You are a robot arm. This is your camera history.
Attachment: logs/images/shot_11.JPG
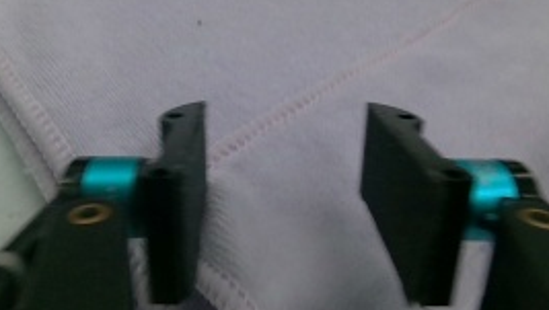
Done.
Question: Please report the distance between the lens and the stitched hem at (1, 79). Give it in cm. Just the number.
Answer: 9.6

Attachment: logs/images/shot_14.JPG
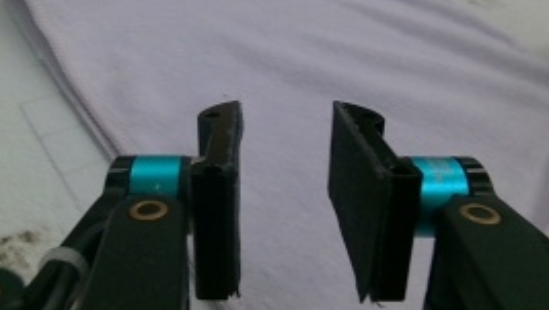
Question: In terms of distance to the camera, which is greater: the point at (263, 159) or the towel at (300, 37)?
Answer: towel at (300, 37)

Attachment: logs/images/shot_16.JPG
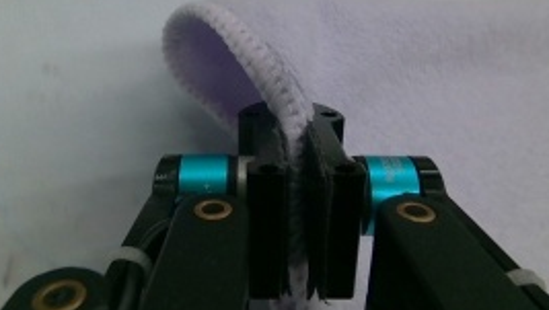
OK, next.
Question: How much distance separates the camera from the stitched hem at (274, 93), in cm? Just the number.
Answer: 9.0

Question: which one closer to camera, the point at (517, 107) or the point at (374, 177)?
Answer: point at (374, 177)

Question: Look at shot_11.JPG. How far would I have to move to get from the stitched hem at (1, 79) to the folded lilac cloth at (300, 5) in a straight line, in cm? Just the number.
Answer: 10.8

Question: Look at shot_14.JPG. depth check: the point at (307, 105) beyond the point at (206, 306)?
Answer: yes

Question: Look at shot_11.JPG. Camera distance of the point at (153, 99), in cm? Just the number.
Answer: 11.7

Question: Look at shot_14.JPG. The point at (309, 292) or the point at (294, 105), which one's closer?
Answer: point at (309, 292)

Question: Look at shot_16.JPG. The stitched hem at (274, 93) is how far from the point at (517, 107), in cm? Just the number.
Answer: 14.1

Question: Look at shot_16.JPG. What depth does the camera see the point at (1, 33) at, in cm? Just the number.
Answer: 11.6

